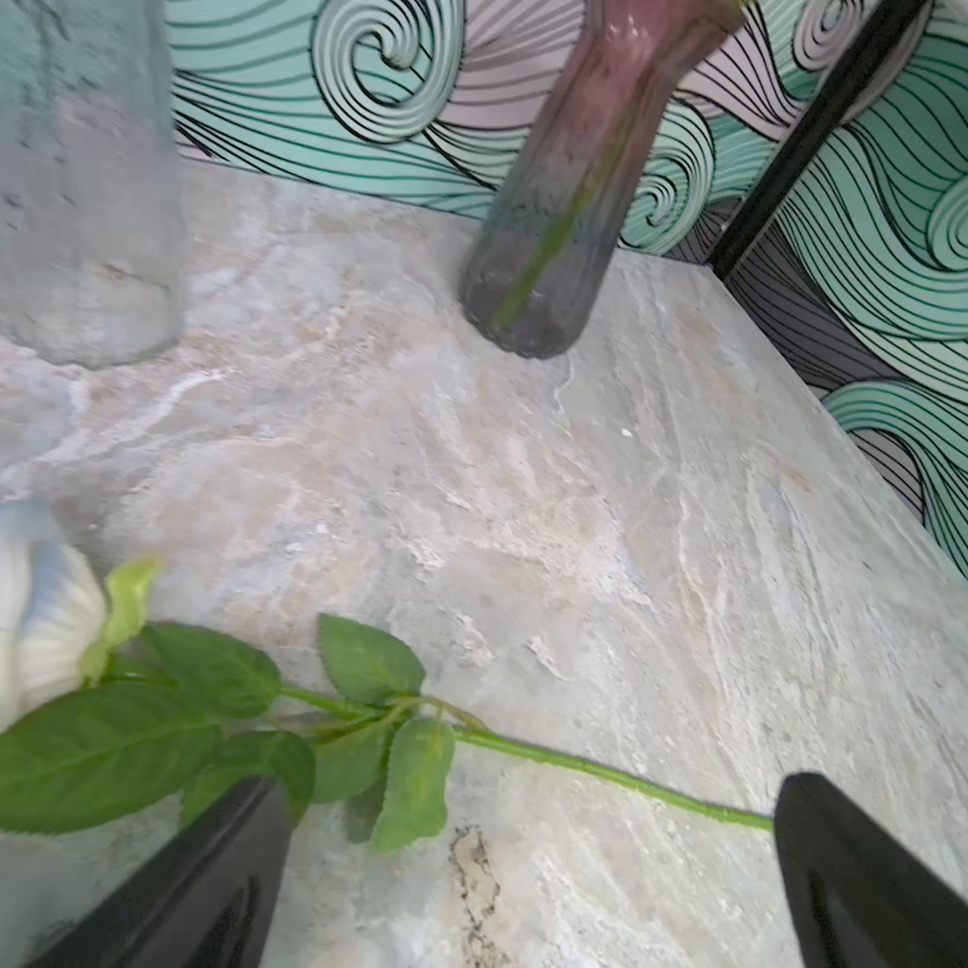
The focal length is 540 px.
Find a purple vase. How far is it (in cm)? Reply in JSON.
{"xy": [536, 264], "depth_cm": 37.1}
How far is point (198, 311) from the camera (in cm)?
30.4
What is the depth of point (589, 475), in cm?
36.4
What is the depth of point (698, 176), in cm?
61.3
